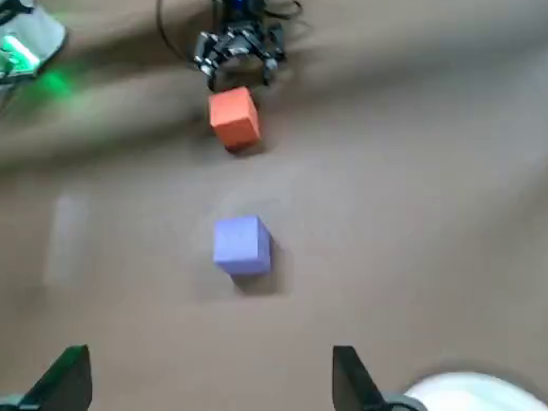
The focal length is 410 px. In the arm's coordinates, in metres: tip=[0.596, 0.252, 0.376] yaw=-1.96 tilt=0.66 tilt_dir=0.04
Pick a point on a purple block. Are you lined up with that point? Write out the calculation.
Purple block: at (242, 236)
Where the gripper would land, going straight down: (333, 394)
Offset right in the picture ≈ -0.089 m
Offset up in the picture ≈ 0.185 m
Picture right, in the arm's axes = (cos(yaw), sin(yaw)) = (cos(-1.96), sin(-1.96)) = (-0.379, -0.925)
Picture up, in the arm's axes = (-sin(yaw), cos(yaw)) = (0.925, -0.379)
Move = offset right * picture right + offset up * picture up = -0.089 * (-0.379, -0.925) + 0.185 * (0.925, -0.379) = (0.205, 0.012) m
Goal = tip + move = (0.596, 0.252) + (0.205, 0.012) = (0.801, 0.264) m
Length of the move = sqrt(0.205^2 + 0.012^2) = 0.205 m
Lined up (within 0.02 m)? 0.205 >= 0.02, so no
